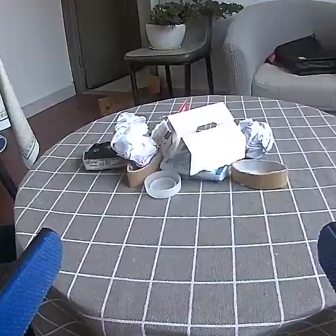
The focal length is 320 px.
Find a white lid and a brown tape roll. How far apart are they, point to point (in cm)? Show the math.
White lid: pixel (162, 186), depth ≈ 34.8 cm
Brown tape roll: pixel (260, 173), depth ≈ 35.7 cm
Difference across the image ≈ 11.1 cm
Depth difference = 35.7 − 34.8 = 0.9 cm
Straight-line distance = √(difference across the image² + depth difference²) = √(11.1² + 0.9²) = 11.1 cm
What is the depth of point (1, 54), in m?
1.941
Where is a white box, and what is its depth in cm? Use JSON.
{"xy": [208, 138], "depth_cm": 34.5}
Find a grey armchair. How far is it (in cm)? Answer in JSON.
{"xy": [312, 89], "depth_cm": 115.4}
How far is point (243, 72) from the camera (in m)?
1.204
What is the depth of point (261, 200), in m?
0.315
